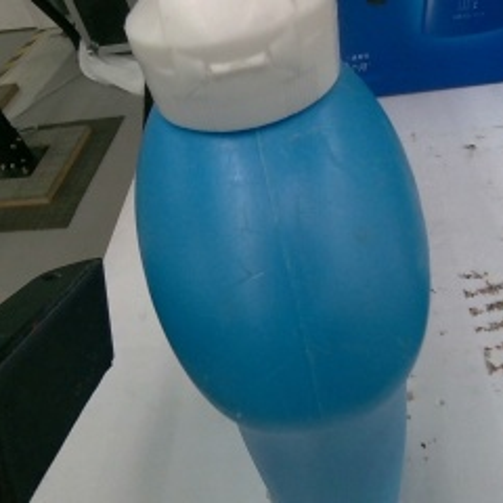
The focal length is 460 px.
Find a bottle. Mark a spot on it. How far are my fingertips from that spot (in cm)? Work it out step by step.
Where the fingertips would meet: at (309, 277), depth ~ 11.2 cm
Bottle: at (281, 283), depth ~ 6.6 cm
Ahead = object depth - fingertip depth = 6.6 - 11.2 = -4.6 cm
Right of the fingertips ~ -0.8 cm
Down from the fingertips ~ -0.2 cm
Distance = sqrt(ahead**2 + right**2 + down**2) = sqrt((-4.6)**2 + (-0.8)**2 + (-0.2)**2) = 4.7 cm
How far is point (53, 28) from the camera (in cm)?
258.1
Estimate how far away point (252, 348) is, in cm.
6.8
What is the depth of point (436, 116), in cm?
35.5
